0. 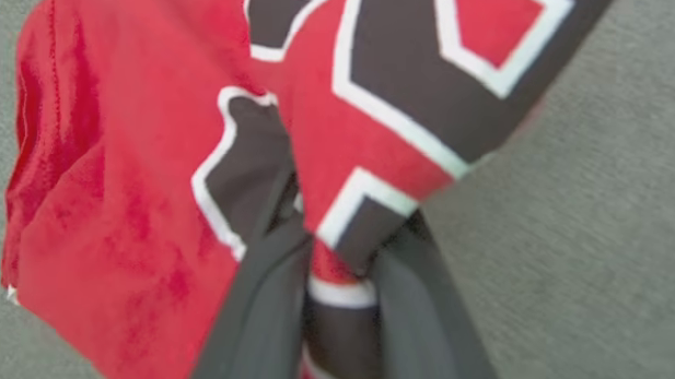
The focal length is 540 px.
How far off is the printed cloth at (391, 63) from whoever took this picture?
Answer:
Approximately 3.1 in
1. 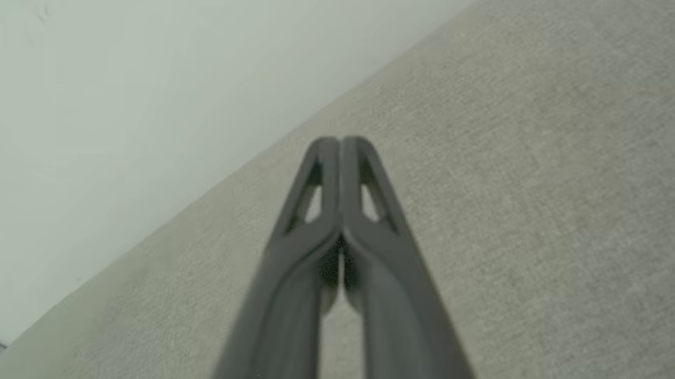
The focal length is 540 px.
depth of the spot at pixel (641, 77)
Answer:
Approximately 9.8 in
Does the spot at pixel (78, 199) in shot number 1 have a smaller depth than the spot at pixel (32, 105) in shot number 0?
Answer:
No
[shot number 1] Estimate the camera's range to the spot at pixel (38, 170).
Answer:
Approximately 30.9 in
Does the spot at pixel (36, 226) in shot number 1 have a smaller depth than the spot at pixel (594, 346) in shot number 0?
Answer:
No
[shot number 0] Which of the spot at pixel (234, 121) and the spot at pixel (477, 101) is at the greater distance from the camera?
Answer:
The spot at pixel (234, 121)
